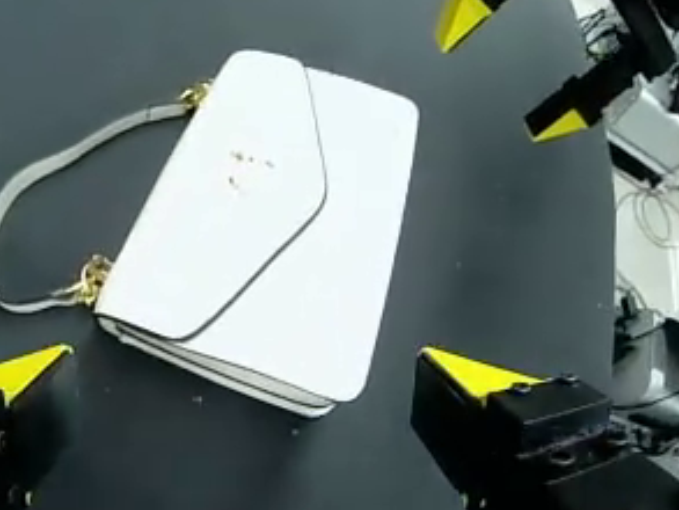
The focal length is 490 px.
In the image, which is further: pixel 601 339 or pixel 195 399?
pixel 601 339

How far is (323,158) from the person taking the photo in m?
0.277

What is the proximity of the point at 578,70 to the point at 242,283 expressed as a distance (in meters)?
0.491

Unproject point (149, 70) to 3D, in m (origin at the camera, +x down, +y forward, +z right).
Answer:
(-0.139, 0.332, -0.141)

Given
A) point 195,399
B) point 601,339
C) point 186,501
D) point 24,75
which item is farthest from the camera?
point 601,339

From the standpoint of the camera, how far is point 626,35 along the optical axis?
0.240 metres

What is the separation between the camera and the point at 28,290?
0.800 feet

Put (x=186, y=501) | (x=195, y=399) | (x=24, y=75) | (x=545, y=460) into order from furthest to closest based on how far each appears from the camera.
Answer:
1. (x=24, y=75)
2. (x=195, y=399)
3. (x=186, y=501)
4. (x=545, y=460)

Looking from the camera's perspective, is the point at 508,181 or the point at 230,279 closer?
the point at 230,279

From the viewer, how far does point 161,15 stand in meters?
0.359

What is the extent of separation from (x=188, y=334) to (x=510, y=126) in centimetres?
34.2

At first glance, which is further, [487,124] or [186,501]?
[487,124]

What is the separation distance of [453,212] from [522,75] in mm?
214

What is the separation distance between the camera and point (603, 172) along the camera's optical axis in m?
0.441

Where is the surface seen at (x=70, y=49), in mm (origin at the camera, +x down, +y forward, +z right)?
(-159, 319, -208)

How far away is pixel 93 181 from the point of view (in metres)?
0.284

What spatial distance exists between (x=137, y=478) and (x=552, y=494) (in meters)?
0.227

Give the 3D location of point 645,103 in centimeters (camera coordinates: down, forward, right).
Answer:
(-48.9, 148.1, 114.6)

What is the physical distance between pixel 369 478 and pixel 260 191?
17.5cm

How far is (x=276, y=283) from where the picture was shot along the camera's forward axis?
0.237m

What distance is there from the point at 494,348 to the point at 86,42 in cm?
38.4

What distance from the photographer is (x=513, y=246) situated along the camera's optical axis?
36.3cm

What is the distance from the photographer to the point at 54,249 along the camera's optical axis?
0.259 metres
